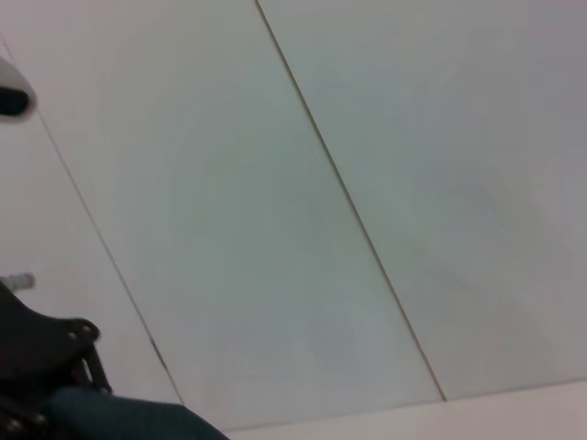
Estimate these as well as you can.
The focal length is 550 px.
Prompt: Looking at this photo, what's the depth of the spot at pixel x=296, y=387? A rough figure will do.
Response: About 63 cm

Prompt: Looking at this photo, what's the depth of the spot at pixel x=236, y=128? A rough figure will do.
Response: About 56 cm

Prompt: Looking at this photo, what's the depth of the spot at pixel x=441, y=131? A rough figure will do.
Response: About 45 cm

